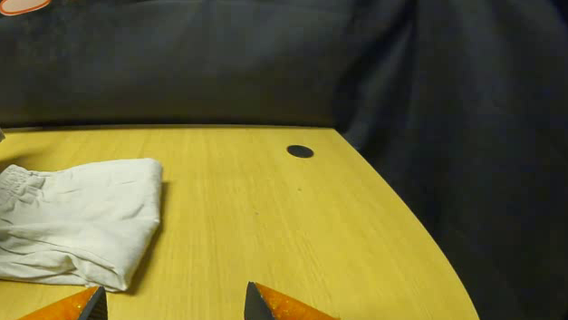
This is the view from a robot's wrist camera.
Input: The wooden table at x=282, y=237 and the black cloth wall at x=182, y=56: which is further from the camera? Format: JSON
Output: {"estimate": "black cloth wall"}
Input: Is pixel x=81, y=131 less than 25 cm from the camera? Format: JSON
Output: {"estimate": false}
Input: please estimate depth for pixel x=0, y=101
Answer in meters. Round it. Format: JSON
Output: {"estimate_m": 0.43}
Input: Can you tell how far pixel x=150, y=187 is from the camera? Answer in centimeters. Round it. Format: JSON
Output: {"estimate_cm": 35}
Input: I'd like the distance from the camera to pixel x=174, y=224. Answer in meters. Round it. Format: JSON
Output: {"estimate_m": 0.34}
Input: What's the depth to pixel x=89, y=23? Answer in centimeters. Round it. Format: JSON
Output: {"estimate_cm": 44}
